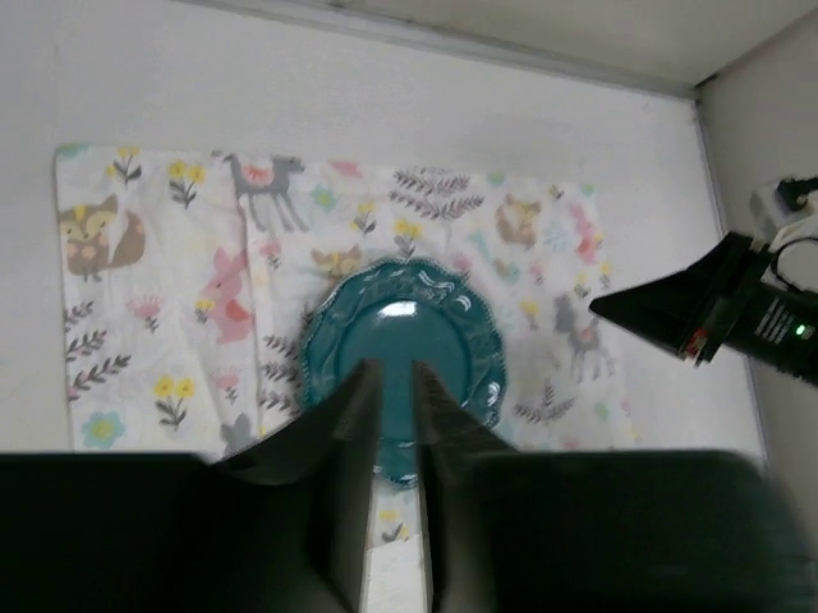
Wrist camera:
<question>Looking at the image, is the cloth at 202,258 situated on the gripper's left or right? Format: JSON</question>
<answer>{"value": "left"}</answer>
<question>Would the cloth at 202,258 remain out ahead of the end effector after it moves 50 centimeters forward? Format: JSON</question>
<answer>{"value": false}</answer>
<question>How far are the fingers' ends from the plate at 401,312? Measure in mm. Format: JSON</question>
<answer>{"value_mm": 319}</answer>
